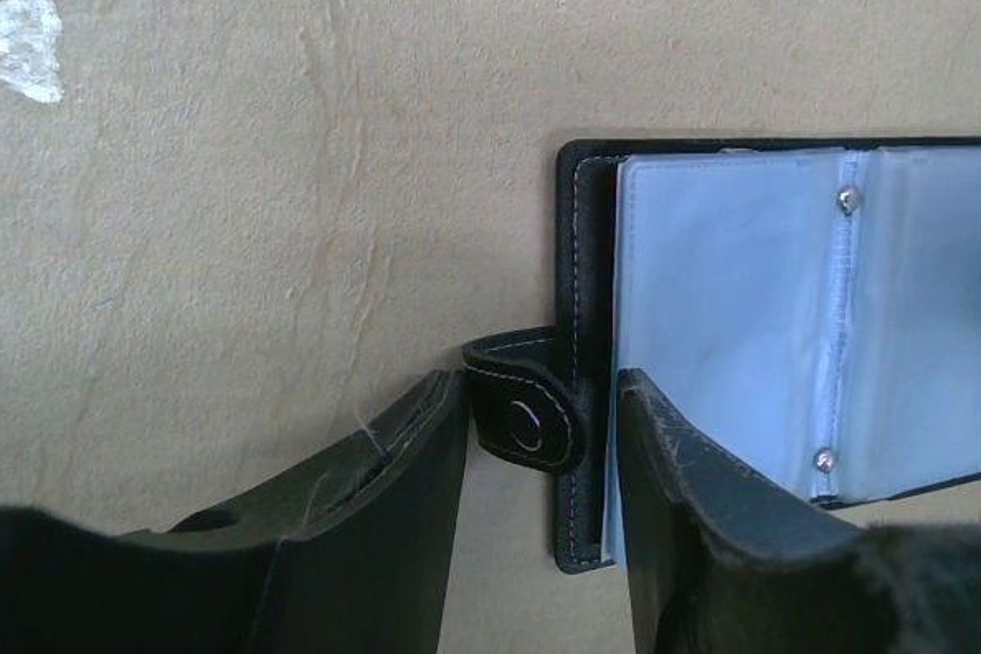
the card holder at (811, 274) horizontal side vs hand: right
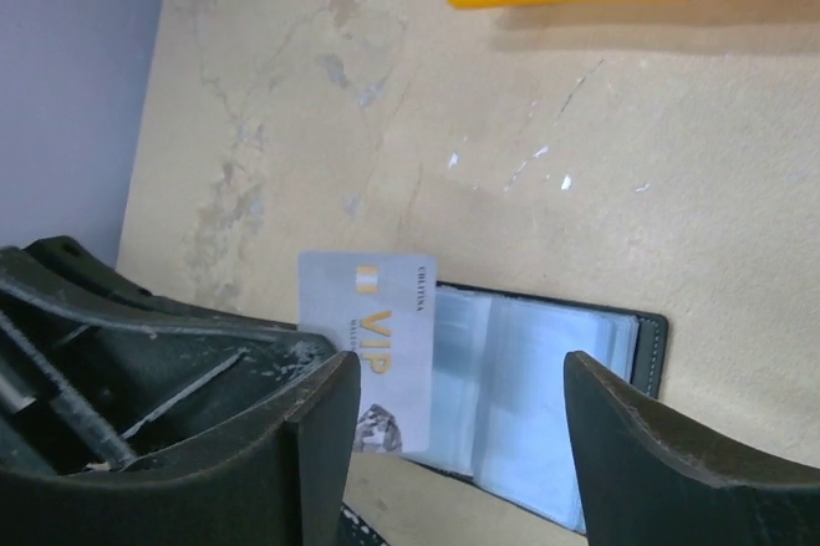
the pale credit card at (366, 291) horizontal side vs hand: left
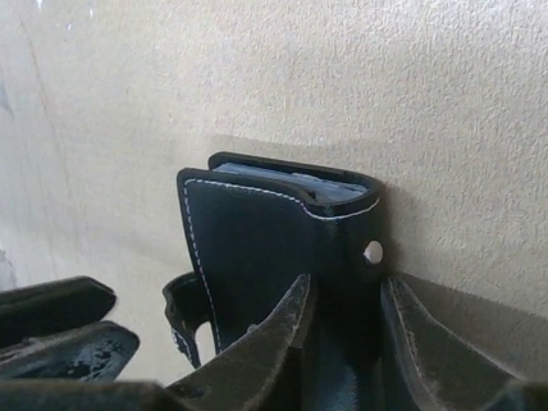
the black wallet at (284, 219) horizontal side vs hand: left
